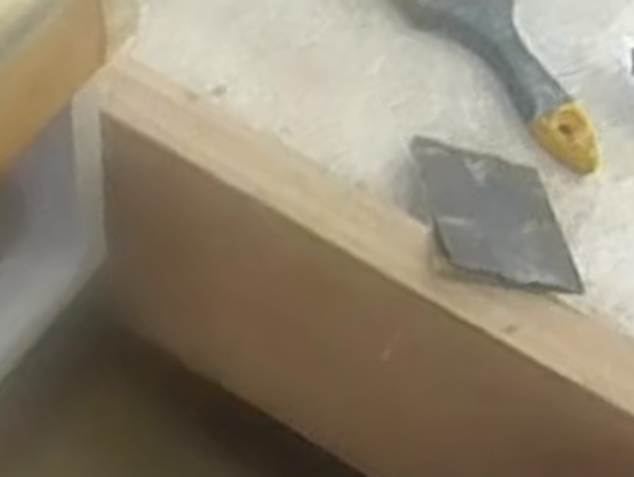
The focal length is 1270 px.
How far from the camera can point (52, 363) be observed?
916mm

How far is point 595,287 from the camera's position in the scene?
655 mm

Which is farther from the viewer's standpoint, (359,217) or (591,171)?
(591,171)

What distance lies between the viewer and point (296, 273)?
24.50 inches

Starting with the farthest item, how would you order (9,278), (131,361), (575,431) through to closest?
(131,361)
(9,278)
(575,431)

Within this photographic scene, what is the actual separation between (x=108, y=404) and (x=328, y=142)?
0.35 meters

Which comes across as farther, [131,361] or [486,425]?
[131,361]

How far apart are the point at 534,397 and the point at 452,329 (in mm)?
51

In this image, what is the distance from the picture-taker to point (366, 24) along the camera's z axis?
2.372 feet

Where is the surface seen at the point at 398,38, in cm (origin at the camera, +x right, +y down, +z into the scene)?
(4.5, -11.2, 72.3)

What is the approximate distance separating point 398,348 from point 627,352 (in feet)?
0.36

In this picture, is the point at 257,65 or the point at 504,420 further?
the point at 257,65

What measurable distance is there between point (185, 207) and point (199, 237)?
0.02 m

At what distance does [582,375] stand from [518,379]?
3.1 centimetres

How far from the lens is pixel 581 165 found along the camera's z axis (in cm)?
68.5

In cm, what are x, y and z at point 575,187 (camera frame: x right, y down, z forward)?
(13.8, -2.7, 68.6)

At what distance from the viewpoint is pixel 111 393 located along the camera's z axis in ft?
3.06

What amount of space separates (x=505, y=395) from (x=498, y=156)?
0.14 metres

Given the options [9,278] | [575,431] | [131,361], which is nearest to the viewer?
[575,431]

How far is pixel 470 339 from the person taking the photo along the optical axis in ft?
1.93

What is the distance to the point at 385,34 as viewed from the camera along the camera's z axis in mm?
723

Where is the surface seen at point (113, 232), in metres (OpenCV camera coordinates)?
(-0.108, -0.003, 0.667)

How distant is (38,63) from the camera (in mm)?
463
